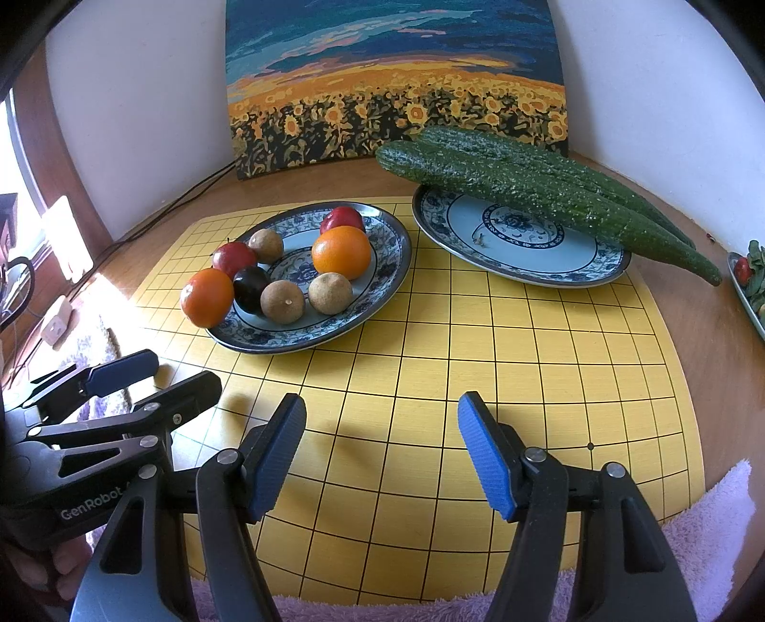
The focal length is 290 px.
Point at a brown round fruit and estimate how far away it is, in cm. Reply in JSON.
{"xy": [282, 303], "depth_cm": 14.8}
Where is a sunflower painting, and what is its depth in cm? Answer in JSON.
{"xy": [325, 78], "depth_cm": 29.0}
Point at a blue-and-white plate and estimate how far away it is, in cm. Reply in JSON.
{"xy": [243, 331], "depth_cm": 15.9}
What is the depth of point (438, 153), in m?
0.19
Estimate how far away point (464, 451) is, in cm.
11.2
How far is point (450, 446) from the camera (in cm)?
11.4
